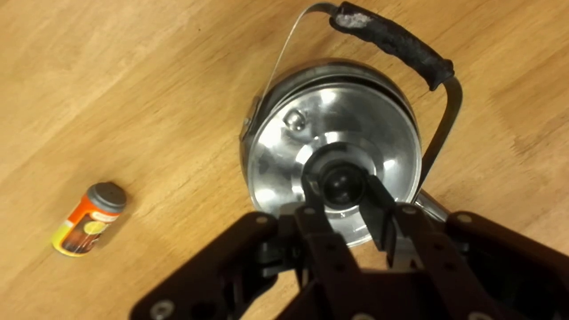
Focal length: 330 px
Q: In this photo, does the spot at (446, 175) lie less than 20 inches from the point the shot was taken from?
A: yes
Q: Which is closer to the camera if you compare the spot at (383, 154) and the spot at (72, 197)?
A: Pretty sure it's the spot at (383, 154).
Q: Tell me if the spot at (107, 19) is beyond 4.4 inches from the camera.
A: yes
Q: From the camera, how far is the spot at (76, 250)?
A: 9.5 inches from the camera.
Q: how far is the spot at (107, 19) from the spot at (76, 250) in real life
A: roughly 6.6 inches
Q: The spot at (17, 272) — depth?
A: Approximately 10.6 inches.
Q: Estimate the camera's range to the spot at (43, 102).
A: The depth is 9.2 inches.
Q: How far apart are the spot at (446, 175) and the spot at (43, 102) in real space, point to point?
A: Roughly 12.6 inches.
